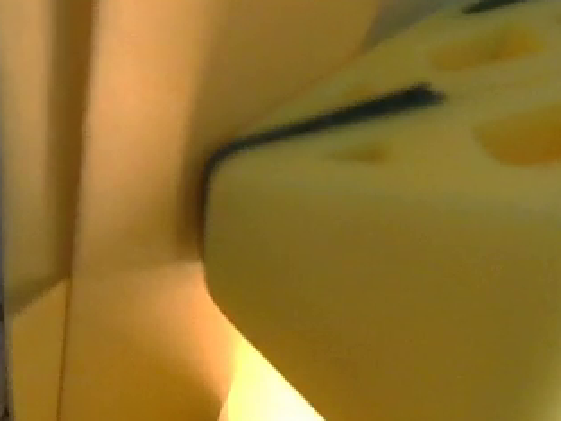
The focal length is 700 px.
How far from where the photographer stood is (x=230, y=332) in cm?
8.3

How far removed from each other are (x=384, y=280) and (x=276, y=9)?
1.30 inches

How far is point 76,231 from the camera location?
6.4 cm

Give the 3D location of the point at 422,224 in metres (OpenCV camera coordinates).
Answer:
(0.010, 0.001, 0.050)

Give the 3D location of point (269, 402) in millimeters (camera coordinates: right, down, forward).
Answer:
(-2, 27, 97)

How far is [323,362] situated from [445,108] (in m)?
0.024

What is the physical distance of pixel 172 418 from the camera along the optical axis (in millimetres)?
80

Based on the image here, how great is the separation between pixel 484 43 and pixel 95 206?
0.146ft

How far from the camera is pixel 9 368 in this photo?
0.065 m

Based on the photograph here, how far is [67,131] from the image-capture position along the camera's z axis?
0.061 metres

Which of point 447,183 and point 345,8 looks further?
point 345,8

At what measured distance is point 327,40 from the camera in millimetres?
79

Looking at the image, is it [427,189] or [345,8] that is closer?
[427,189]

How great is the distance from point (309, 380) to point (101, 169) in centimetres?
2.7

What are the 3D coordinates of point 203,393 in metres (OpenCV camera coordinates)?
(-0.009, 0.022, 0.082)

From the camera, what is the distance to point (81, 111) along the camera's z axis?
0.061m

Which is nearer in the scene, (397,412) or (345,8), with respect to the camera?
(397,412)

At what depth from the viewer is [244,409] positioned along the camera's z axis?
9.2 cm

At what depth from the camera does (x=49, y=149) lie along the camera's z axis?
0.060m
